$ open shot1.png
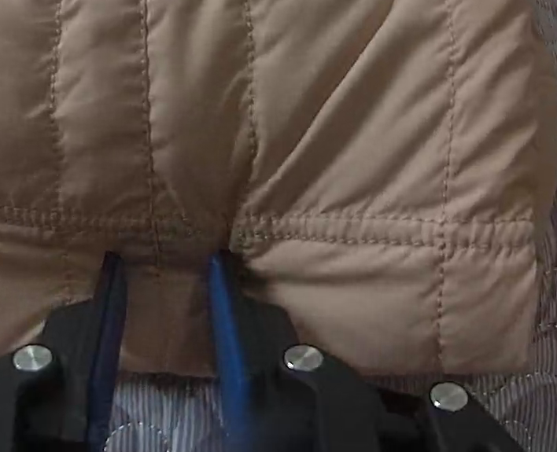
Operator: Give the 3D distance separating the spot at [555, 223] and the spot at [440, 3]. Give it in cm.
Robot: 8
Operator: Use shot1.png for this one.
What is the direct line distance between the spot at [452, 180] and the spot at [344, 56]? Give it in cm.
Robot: 4
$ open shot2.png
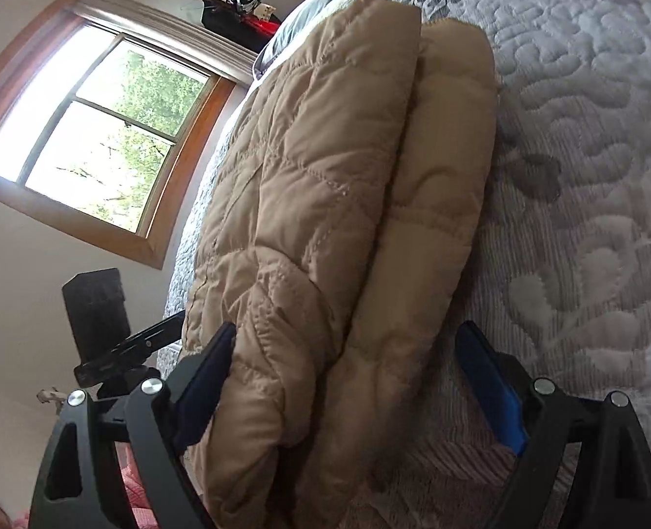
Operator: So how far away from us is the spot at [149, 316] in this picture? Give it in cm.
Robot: 140
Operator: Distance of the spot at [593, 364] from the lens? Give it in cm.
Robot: 7
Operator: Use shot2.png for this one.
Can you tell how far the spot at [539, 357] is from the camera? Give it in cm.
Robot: 9
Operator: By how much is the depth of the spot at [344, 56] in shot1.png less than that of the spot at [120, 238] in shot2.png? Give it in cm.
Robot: 126
